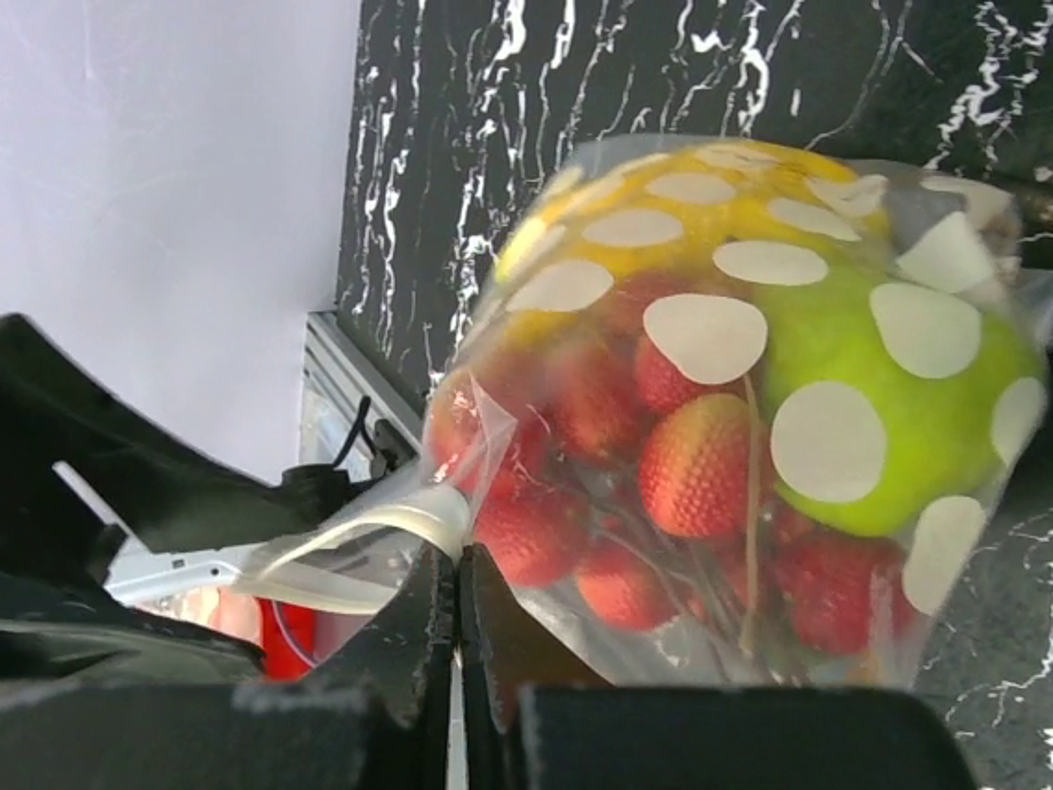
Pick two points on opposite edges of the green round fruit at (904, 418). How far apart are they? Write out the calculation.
Physical size ≈ 6.7 cm
Endpoints: (894, 281), (912, 516)
Size in the image = √((912 - 894)² + (516 - 281)²) = 236 px
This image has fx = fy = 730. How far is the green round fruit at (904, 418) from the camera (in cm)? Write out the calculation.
Distance = focal length · physical size / size in the image = 730 · 6.7 / 236 = 20.7 cm
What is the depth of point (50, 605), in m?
0.195
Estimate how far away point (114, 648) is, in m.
0.206
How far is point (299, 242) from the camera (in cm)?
78.1
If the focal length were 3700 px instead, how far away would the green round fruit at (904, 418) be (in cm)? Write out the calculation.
Distance = focal length · physical size / size in the image = 3700 · 6.7 / 236 = 105.0 cm
